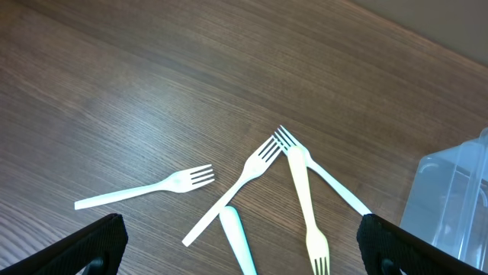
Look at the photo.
In which direction, leftward or rightward from the camera, would a sideways sweep of the long fork @ [261, 159] bring it into contact with the angled fork @ [184, 182]?
leftward
If this camera image were flipped horizontally once, which side of the angled fork @ [184, 182] would the long fork @ [261, 159] be on: right or left?
left
